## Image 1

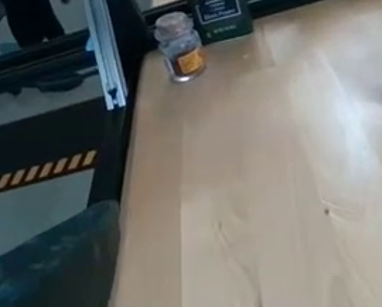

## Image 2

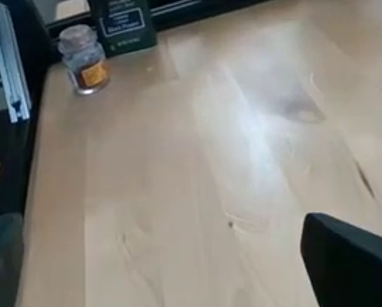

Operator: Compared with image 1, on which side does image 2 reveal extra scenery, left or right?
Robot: right
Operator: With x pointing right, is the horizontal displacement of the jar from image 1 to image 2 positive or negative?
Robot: negative
